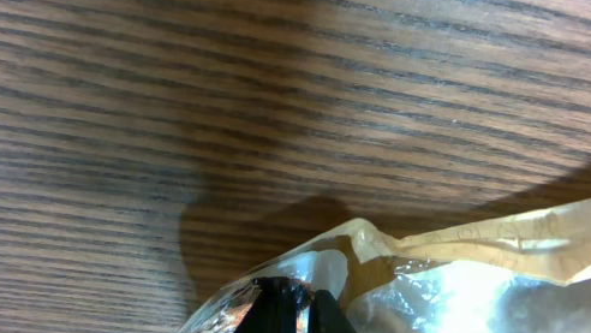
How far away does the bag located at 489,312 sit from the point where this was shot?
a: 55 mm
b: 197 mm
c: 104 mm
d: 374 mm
c
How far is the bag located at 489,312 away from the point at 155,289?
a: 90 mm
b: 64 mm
a
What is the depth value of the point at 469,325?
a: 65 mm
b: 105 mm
b
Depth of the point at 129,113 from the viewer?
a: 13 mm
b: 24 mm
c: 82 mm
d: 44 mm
c
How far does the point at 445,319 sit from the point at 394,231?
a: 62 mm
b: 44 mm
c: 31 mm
c
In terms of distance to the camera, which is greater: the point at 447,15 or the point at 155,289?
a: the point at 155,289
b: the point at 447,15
a
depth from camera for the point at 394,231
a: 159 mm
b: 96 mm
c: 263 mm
b
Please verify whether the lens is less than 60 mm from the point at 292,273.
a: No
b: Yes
a
